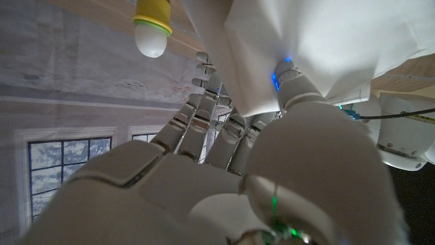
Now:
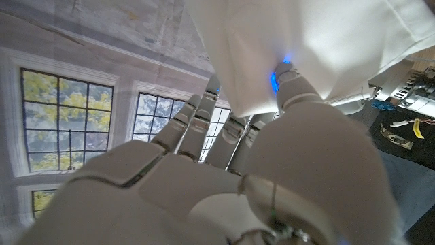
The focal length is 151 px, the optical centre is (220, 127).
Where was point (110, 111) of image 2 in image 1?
out of view
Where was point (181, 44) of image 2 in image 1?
[85, 75]
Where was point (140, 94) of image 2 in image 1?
[30, 144]
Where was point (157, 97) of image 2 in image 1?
[62, 142]
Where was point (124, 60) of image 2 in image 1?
out of view
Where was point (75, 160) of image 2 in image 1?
out of view
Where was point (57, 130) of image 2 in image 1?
out of view
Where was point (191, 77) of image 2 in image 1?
[109, 110]
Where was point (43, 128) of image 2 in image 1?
out of view
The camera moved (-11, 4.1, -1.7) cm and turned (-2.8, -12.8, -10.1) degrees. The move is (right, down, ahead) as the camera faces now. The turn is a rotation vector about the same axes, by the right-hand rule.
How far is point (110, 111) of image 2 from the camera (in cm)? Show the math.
Same point in image 1: out of view, so can't triangulate
Depth by eye ≈ 44.4 cm
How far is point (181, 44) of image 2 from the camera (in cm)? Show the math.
Same point in image 1: (85, 75)
Lens distortion: small, but non-square pixels can throw off triangulation
Depth by eye ≈ 48.4 cm
